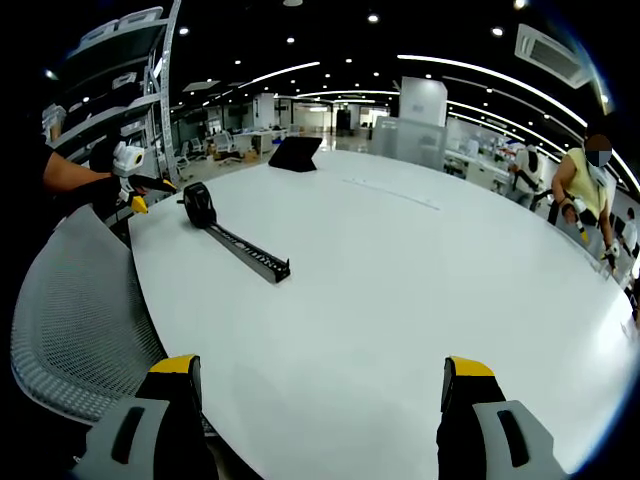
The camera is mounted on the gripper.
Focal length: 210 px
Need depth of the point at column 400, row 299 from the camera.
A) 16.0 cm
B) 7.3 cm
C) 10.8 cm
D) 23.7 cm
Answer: D
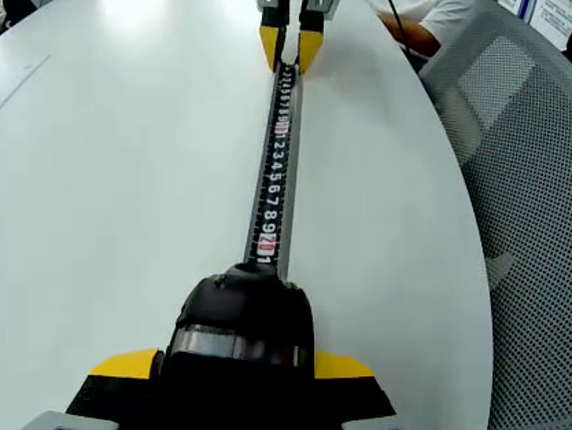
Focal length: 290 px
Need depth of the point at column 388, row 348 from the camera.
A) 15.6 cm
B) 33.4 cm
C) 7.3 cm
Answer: A
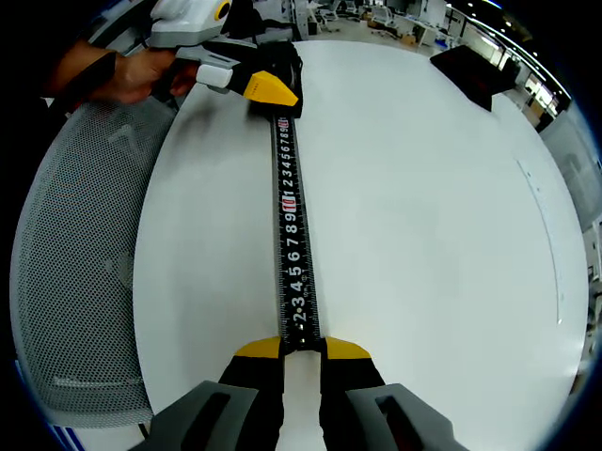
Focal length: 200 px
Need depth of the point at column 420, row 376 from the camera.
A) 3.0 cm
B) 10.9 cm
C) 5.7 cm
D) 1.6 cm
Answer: B
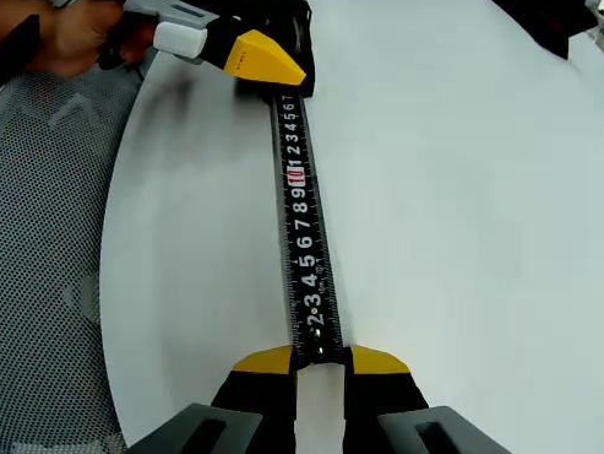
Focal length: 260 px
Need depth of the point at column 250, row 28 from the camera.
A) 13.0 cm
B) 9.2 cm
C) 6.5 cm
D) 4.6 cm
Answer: A
